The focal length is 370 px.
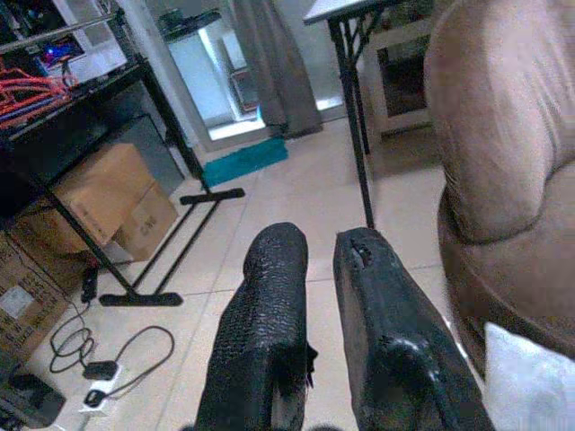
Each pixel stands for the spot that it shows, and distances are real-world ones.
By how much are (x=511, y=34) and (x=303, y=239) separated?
65.9cm

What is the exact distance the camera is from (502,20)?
0.580m

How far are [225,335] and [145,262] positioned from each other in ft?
5.017

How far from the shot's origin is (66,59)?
1371 mm

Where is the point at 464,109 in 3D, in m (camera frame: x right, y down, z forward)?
(0.250, -0.152, 0.522)

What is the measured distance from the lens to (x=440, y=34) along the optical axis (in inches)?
24.08

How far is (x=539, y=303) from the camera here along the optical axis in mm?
497

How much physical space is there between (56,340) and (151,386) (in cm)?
52.0

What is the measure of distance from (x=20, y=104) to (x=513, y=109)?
3.761ft

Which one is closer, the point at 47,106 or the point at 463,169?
the point at 463,169

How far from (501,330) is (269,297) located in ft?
1.858

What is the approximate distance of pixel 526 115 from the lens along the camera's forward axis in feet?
1.762

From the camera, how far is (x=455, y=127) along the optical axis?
526 millimetres

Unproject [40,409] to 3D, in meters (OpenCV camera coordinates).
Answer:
(-0.691, 0.537, 1.002)

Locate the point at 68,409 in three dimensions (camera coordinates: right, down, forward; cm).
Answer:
(-63.3, 55.4, 103.0)

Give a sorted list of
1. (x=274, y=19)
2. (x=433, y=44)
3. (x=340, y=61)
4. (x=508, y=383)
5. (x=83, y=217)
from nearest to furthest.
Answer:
(x=508, y=383) → (x=433, y=44) → (x=340, y=61) → (x=83, y=217) → (x=274, y=19)

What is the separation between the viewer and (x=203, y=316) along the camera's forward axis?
1147 millimetres

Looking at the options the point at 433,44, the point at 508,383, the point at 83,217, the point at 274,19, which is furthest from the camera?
the point at 274,19

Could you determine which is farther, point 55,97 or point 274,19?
point 274,19

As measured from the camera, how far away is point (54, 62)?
1402 mm

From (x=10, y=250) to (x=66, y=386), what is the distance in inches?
20.16

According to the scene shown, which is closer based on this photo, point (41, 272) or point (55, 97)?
point (55, 97)

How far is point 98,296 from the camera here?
139.4cm
